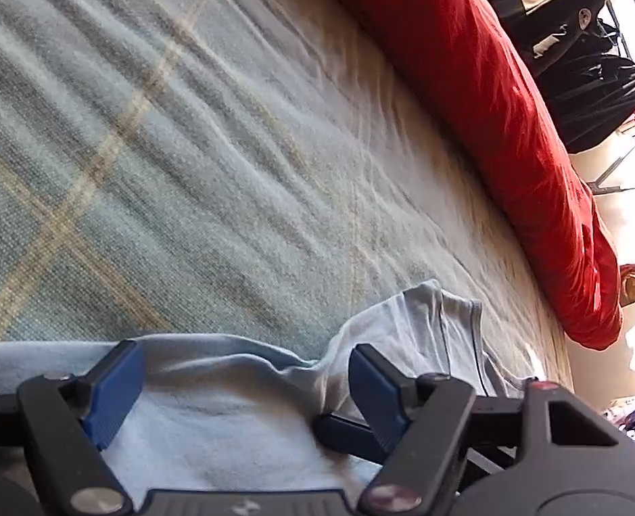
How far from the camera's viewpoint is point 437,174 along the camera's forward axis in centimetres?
54.1

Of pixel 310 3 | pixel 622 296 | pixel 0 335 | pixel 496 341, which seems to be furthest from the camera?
pixel 622 296

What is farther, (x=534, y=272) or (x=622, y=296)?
(x=622, y=296)

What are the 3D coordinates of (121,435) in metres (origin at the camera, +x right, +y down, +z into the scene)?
(-0.055, 0.052, 0.131)

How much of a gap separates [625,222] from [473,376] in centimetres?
231.9

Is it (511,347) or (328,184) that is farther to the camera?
(511,347)

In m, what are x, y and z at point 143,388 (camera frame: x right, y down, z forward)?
(-0.053, 0.041, 0.145)

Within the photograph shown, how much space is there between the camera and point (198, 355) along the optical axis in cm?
16.9

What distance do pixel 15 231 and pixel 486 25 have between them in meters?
0.68

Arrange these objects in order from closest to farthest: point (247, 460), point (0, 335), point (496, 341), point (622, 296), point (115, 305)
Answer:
point (0, 335)
point (115, 305)
point (247, 460)
point (496, 341)
point (622, 296)

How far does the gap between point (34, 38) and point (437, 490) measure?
189 millimetres

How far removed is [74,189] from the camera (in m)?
0.15

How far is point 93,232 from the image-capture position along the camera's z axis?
0.15 metres

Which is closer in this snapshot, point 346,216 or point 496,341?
point 346,216

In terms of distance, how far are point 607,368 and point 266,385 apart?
210.3cm

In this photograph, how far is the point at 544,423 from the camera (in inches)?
3.10

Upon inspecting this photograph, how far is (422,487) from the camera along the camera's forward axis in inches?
2.56

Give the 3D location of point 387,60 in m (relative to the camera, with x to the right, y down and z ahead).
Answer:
(0.088, -0.232, 0.564)

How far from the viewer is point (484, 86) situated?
58.7cm

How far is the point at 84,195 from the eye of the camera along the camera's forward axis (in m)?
0.15

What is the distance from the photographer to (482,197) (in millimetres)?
691

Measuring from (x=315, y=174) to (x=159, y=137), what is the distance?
127 mm

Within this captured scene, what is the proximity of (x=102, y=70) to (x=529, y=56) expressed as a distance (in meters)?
1.48
